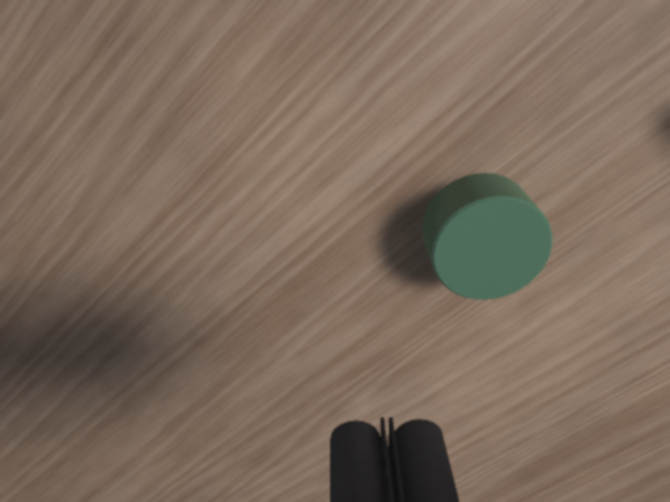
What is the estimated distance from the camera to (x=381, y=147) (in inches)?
8.26

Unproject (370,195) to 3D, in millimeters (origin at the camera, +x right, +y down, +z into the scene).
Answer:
(16, -24, 221)

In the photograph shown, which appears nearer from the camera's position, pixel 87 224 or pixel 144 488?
pixel 87 224

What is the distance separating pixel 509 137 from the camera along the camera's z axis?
0.683 ft

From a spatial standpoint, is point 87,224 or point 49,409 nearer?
point 87,224

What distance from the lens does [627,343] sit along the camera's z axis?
0.264 metres

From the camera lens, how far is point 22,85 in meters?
0.196

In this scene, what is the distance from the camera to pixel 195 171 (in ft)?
0.704

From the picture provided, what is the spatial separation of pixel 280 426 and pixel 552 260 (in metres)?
0.175

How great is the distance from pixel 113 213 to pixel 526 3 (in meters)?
0.188

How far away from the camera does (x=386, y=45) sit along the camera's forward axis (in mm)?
190

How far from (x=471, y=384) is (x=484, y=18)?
18.5cm

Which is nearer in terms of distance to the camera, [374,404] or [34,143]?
[34,143]

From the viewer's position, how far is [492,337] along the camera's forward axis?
10.30 inches

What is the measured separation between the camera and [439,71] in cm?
19.5

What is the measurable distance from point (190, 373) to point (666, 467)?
296 millimetres

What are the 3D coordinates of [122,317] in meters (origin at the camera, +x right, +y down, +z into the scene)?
(-0.107, 0.033, 0.253)

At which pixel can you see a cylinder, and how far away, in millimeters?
(486,237), 202 millimeters
